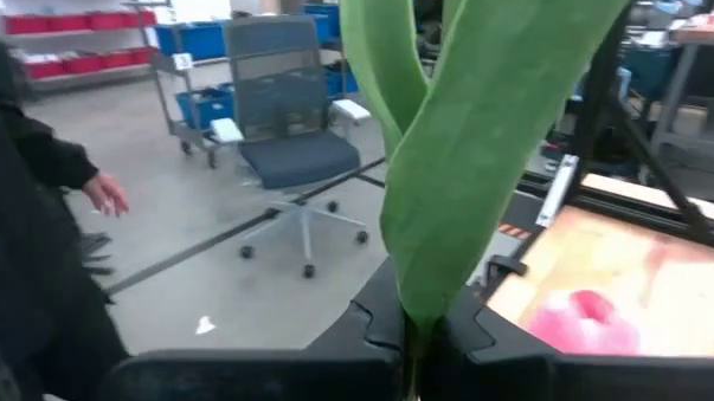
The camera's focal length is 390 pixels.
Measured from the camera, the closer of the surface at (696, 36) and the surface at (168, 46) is the surface at (696, 36).
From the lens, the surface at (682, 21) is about 221 cm away.
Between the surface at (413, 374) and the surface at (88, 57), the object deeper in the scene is the surface at (88, 57).
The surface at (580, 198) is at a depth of 78 cm.
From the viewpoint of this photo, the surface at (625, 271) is 60 cm away.
